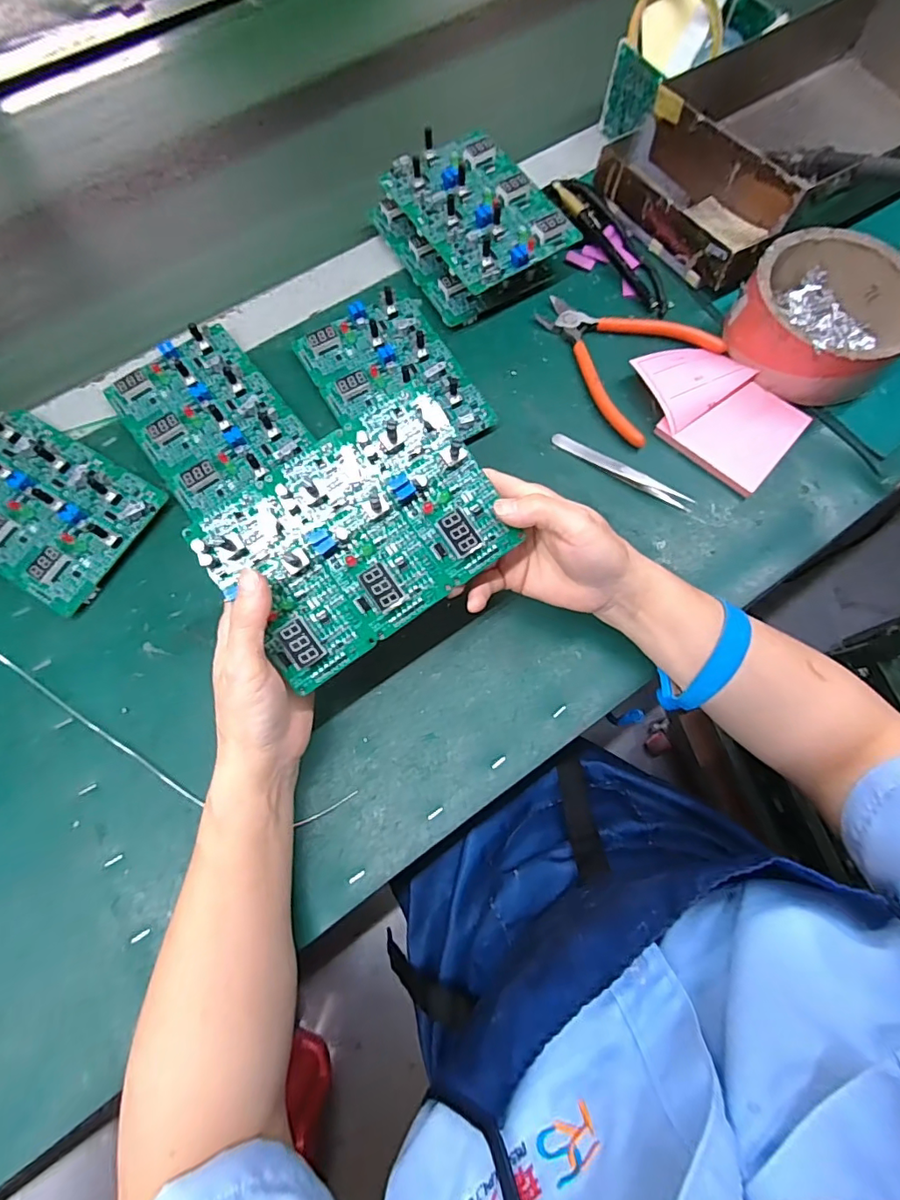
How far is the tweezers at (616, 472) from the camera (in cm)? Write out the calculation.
Edge pixels: (551, 436), (691, 507)
Real span across the view ≈ 11.7 cm
Span in pixels = √((691 − 551)² + (507 − 436)²) = 157 px
Focal length ≈ 510 px
Distance from the camera = focal length × real span ÷ span in pixels = 510 × 11.7 ÷ 157 = 38.0 cm
